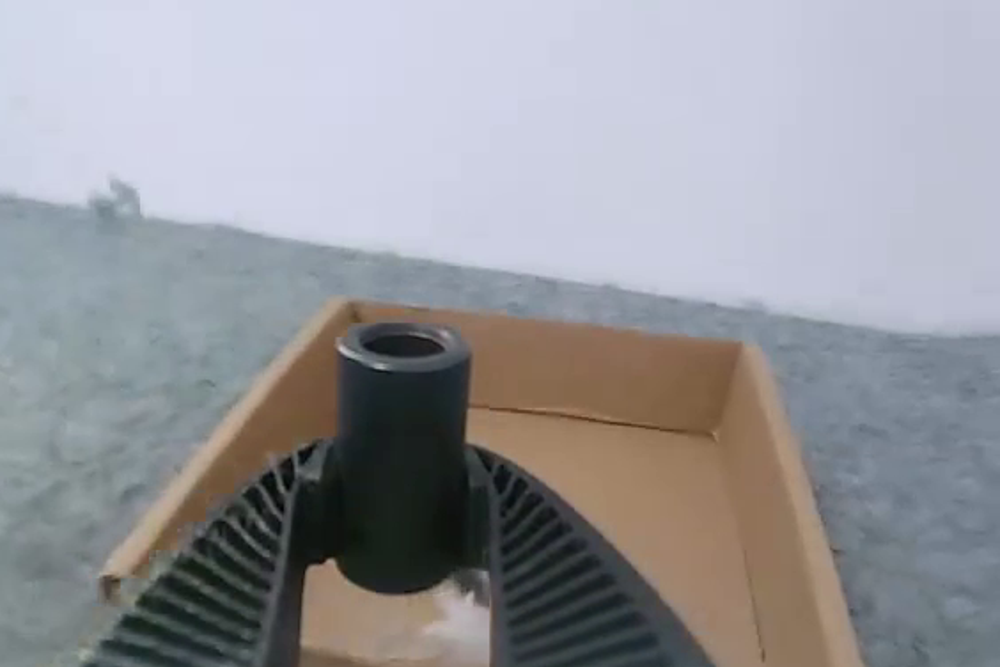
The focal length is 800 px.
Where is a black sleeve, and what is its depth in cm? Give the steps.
Location: (403, 447)
Edges: (332, 458), (465, 458)
Span in the image = 465 - 332 = 133 px
Real span ~ 1.9 cm
Distance = focal length * real span / span in the image = 800 * 1.9 / 133 = 11.4 cm
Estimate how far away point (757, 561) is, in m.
0.226
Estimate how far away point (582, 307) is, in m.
0.399
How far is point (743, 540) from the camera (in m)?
0.243
